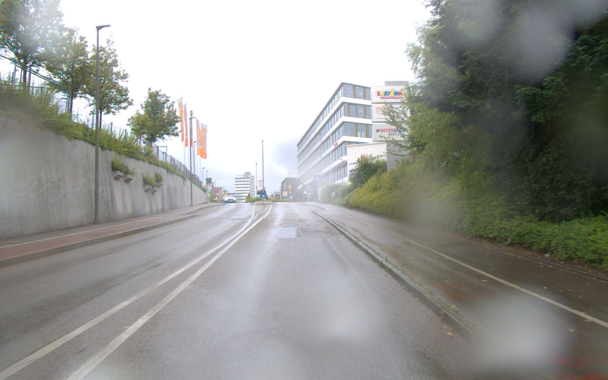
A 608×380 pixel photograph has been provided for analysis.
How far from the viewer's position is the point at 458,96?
35.5 feet

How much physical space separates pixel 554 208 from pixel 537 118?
184 cm

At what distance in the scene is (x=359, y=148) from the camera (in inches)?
2164

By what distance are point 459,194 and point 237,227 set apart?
915cm

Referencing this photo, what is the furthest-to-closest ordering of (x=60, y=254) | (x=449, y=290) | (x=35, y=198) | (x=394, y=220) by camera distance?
(x=394, y=220)
(x=35, y=198)
(x=60, y=254)
(x=449, y=290)

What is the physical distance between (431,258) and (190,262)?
5.23 meters

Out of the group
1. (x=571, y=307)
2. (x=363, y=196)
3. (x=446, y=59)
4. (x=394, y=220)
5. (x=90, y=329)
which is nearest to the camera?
(x=571, y=307)

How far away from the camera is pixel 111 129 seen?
2562 cm

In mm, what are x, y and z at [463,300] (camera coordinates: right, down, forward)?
(2009, 1326, 6564)

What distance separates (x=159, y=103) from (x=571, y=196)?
3586 cm

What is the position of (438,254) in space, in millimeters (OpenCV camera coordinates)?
(2768, 1269, 10775)

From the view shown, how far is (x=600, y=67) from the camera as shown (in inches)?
374

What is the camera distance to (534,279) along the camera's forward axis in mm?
7638

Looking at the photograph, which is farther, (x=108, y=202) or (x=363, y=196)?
(x=363, y=196)

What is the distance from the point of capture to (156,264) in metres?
11.6

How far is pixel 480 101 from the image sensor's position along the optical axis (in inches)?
401

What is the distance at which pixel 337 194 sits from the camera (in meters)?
52.8

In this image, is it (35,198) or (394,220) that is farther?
(394,220)

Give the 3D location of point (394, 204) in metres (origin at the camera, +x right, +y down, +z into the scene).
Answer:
(4.24, 0.66, 24.43)

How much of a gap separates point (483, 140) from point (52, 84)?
2064 centimetres

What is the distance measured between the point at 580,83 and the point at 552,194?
2.32m

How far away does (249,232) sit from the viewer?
62.8 feet

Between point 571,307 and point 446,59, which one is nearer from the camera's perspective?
point 571,307
